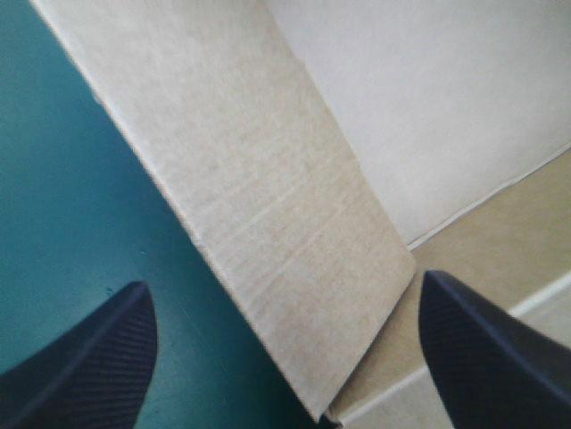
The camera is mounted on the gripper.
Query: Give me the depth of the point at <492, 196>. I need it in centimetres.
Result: Around 25.3 centimetres.
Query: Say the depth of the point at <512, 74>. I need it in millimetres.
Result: Around 247 millimetres.
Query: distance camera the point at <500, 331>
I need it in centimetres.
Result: Around 8.5 centimetres.
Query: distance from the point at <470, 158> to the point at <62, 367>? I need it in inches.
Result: Around 9.2 inches.
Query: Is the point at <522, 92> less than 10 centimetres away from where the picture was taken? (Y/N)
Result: N.
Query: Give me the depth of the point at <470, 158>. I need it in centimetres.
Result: Around 25.2 centimetres.
